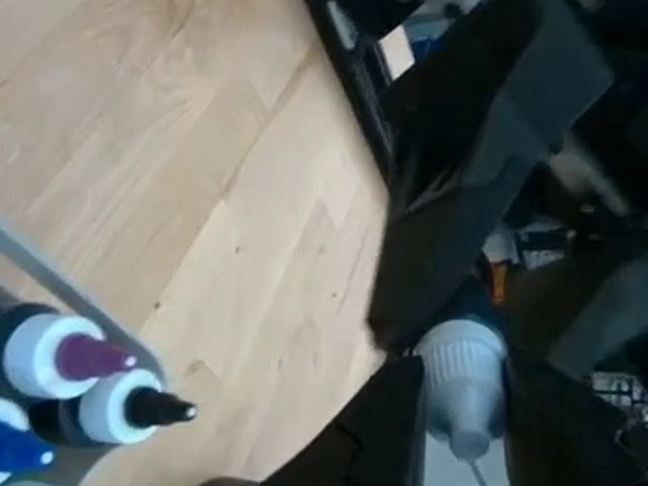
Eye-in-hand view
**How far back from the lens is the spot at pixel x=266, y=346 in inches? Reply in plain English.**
The spot at pixel x=266, y=346 sits about 18.2 inches away.

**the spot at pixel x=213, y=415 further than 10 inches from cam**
Yes

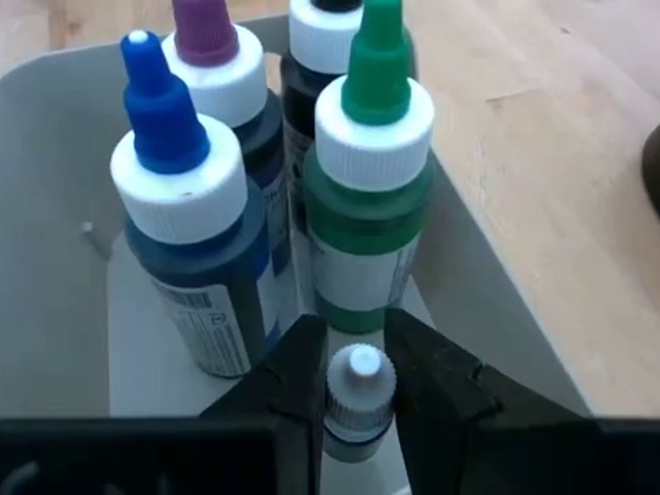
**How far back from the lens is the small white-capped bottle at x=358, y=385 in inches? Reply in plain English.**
The small white-capped bottle at x=358, y=385 sits about 3.2 inches away.

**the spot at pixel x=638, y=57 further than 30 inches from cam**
No

